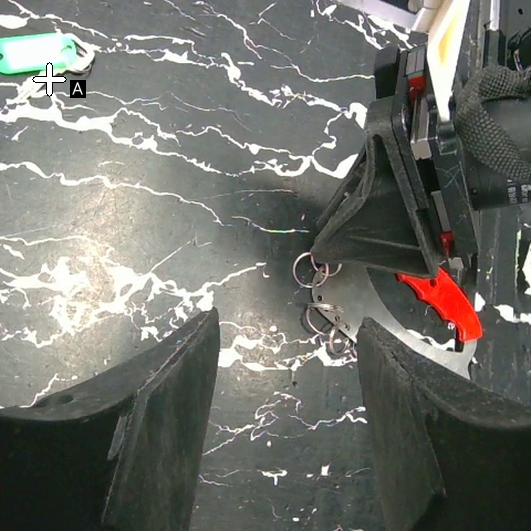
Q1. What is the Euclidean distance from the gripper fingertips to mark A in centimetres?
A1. 22.4 cm

